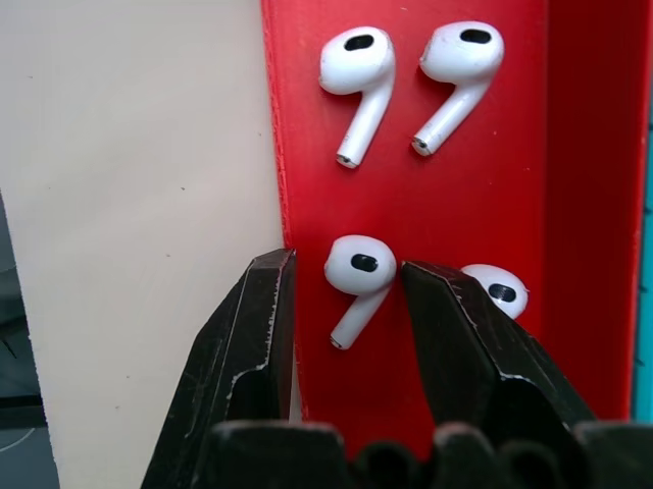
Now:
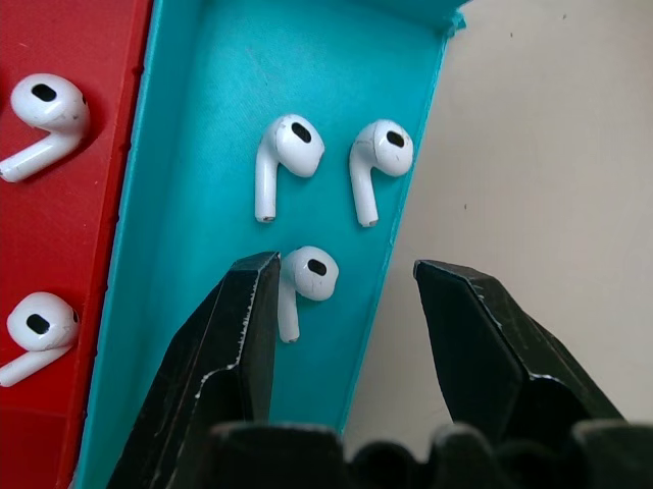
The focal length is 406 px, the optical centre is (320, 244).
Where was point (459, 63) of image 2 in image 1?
out of view
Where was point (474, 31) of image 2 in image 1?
out of view
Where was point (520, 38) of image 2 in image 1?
out of view
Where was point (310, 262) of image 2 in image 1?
moved
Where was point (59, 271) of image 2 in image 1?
[459, 236]
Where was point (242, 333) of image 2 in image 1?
on the gripper
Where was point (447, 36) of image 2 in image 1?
out of view
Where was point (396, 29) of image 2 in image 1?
out of view
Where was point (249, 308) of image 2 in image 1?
on the gripper
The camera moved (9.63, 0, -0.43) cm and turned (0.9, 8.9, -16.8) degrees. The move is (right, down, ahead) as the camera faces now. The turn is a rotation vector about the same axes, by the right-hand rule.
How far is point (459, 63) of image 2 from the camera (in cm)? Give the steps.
Same point in image 1: out of view, so can't triangulate
Depth by eye ~ 12.4 cm
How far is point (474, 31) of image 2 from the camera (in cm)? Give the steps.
Same point in image 1: out of view, so can't triangulate
Depth by eye ~ 12.4 cm
